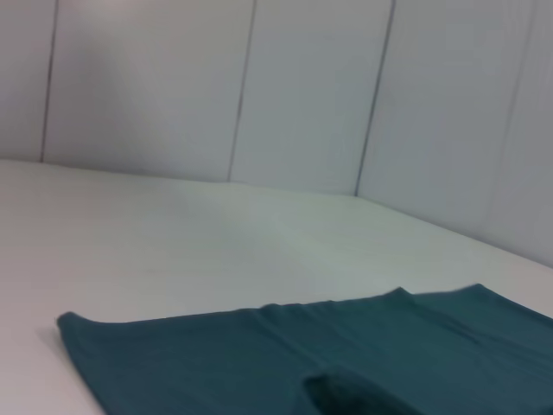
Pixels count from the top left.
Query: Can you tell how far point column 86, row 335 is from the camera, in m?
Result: 0.368 m
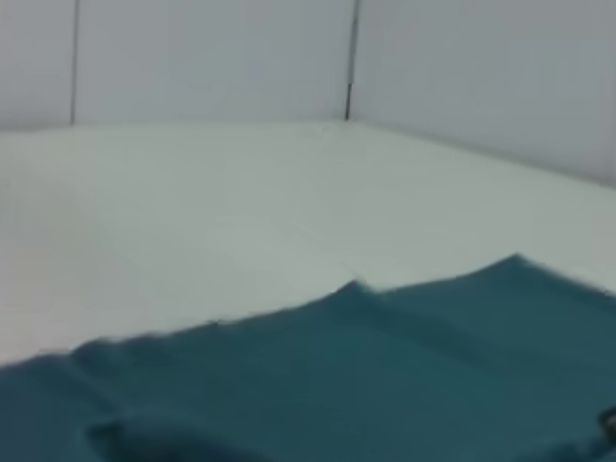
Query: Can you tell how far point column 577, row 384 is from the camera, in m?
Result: 0.577 m
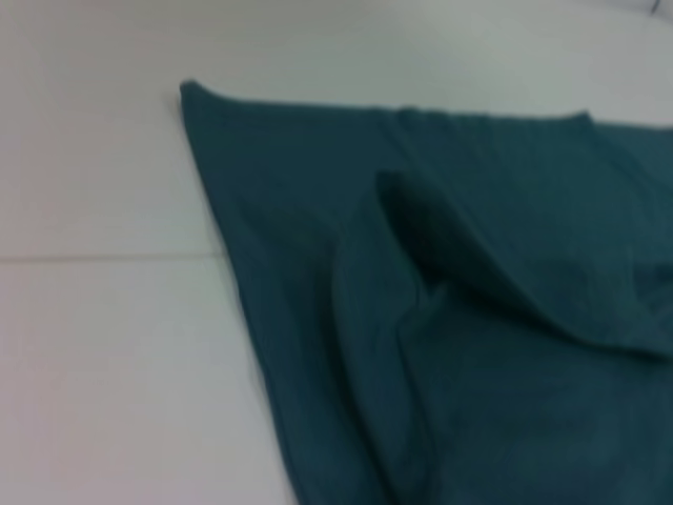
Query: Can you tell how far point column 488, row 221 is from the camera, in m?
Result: 0.438 m
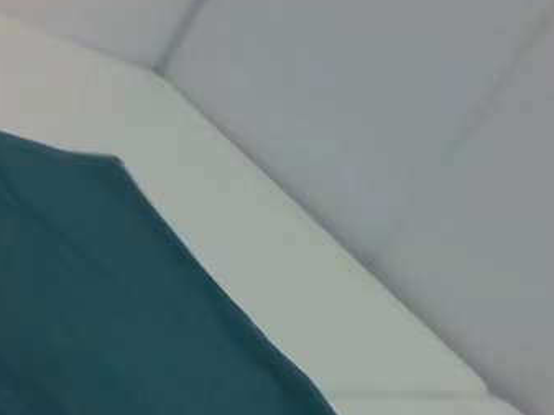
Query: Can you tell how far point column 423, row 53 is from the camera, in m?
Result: 1.060 m
